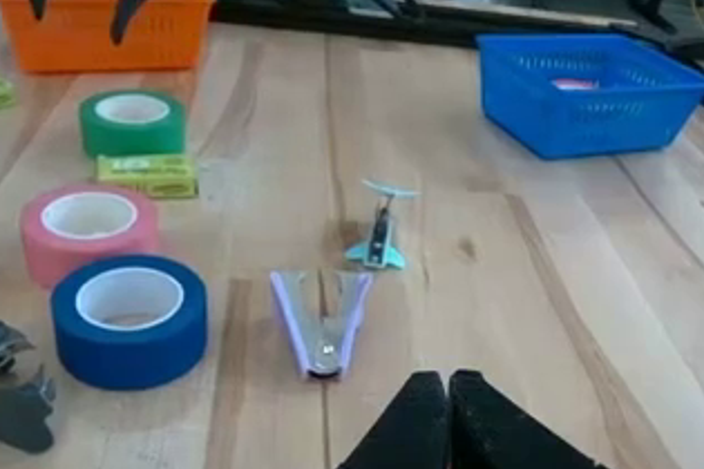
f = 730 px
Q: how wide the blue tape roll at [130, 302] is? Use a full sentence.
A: From the image, the width of the blue tape roll at [130, 302] is estimated at 5.6 centimetres.
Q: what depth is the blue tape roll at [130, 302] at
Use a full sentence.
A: The picture puts the blue tape roll at [130, 302] at a depth of 29.7 centimetres.
